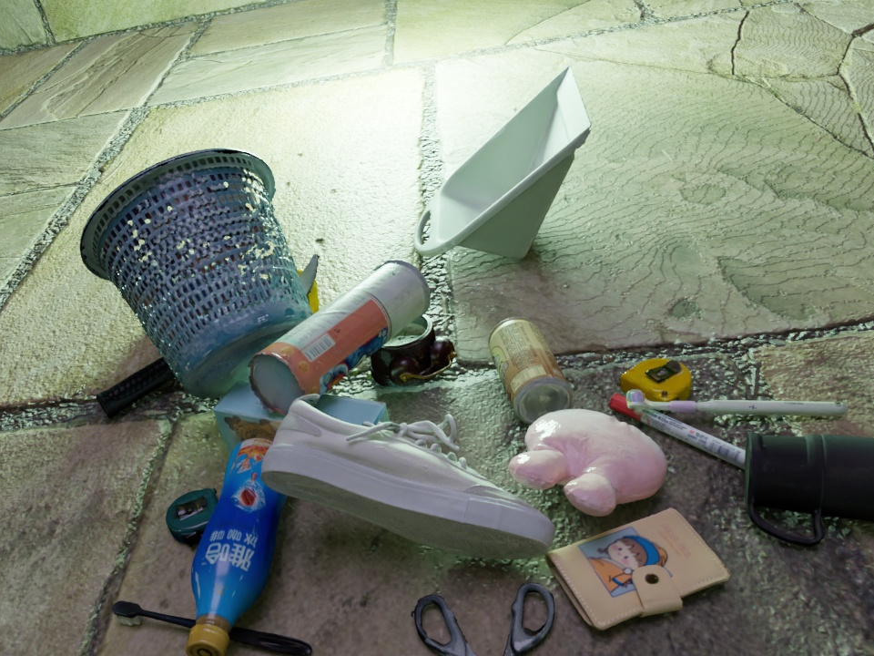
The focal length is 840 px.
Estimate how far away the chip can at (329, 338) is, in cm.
82.7
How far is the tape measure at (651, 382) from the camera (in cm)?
81.7
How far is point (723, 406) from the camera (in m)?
0.755
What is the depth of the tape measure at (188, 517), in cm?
78.7
